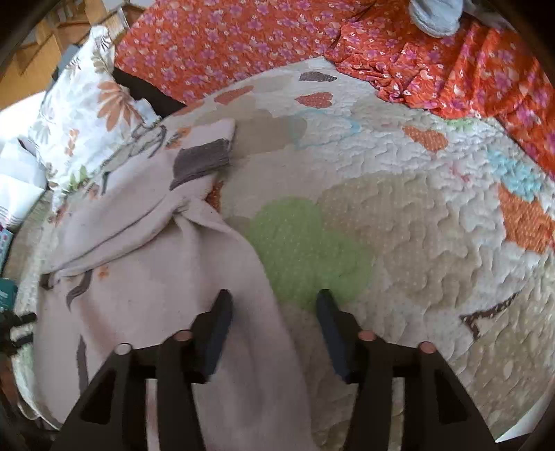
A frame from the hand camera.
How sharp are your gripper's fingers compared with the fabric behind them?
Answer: Fingers are blurrier
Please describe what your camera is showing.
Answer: A pale pink garment with a grey cuff lies on a patterned, quilted bedspread, with a floral pillow and red floral fabric behind it and dark gripper fingers in the foreground.
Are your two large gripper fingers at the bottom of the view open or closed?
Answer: Open
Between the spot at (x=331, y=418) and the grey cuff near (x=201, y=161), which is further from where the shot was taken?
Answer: The grey cuff near (x=201, y=161) lies farther out.
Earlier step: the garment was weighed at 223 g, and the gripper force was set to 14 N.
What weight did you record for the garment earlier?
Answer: The garment weighed 223 g.
